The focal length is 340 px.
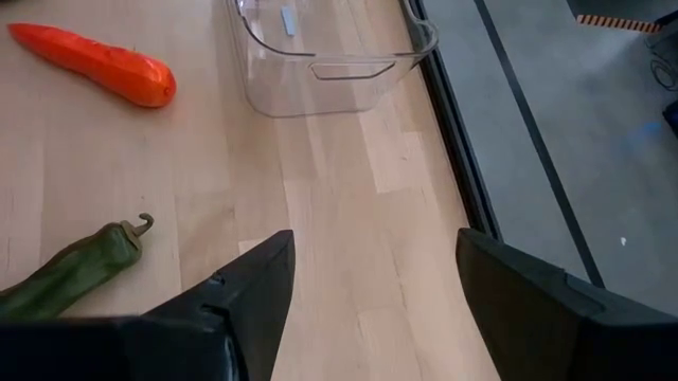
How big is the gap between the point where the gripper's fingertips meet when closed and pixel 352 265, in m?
0.218

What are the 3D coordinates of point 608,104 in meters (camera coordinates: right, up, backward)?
(1.629, 0.527, -2.056)

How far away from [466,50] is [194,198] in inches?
76.16

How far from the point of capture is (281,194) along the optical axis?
12.70 inches

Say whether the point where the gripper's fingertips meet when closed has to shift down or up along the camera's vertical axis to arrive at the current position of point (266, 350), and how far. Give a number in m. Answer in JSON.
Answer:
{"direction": "down", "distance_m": 0.019}

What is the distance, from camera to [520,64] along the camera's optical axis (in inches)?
76.39

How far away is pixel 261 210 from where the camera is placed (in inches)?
12.26

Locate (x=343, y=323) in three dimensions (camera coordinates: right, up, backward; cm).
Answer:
(0.4, -11.6, -30.2)

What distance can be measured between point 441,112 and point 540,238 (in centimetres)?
143.8

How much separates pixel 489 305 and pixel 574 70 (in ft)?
8.339

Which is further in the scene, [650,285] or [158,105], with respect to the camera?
[650,285]

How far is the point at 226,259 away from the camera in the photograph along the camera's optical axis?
0.946 feet

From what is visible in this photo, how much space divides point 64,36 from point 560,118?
2.179m

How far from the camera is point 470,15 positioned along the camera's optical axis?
1.982 metres

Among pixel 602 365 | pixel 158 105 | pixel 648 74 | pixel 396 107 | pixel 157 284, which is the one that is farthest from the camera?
pixel 648 74

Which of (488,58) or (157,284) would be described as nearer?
(157,284)

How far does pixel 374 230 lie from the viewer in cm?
34.0

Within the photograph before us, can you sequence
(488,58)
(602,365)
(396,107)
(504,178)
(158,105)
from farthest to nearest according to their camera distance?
(488,58) → (504,178) → (396,107) → (158,105) → (602,365)

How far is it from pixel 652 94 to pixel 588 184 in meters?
1.058

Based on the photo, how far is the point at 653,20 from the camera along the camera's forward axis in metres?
2.140

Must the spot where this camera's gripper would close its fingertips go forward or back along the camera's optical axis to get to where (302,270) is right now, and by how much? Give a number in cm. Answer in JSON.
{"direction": "forward", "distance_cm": 19.6}

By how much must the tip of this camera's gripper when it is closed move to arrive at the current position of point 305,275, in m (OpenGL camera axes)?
(-0.040, -0.056, -0.196)

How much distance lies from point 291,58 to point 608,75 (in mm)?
2644

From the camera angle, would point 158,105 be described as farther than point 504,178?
No

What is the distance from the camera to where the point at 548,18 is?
218.4 cm

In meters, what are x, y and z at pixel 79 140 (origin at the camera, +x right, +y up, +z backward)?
(-0.215, 0.043, -0.283)

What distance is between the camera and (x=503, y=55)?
1922mm
